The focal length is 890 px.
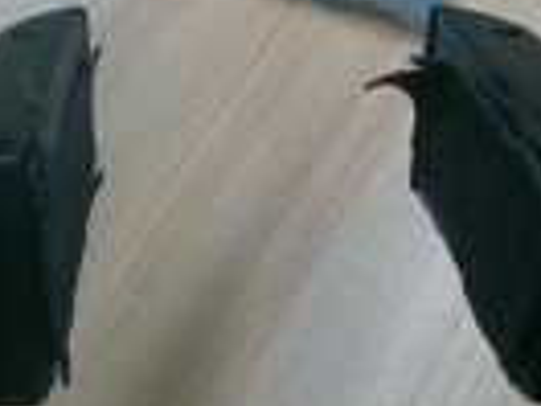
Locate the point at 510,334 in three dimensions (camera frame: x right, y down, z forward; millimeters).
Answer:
(22, 12, 88)

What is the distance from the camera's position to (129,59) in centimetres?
15.7

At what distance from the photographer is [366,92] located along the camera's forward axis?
0.539 ft

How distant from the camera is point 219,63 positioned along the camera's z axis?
160mm

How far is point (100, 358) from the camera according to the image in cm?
14.2

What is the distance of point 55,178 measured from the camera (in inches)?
3.28

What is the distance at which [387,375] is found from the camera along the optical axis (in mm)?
151

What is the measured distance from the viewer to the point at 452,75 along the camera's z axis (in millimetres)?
98

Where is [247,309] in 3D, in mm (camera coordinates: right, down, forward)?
(-4, 17, 149)

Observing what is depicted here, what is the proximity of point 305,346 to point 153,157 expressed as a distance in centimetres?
4.0

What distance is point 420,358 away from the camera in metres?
0.152

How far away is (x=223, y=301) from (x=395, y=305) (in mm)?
29

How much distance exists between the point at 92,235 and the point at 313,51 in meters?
0.053

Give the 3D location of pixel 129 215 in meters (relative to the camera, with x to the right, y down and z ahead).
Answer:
(-0.024, 0.002, 0.149)

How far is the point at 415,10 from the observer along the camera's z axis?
0.167 m
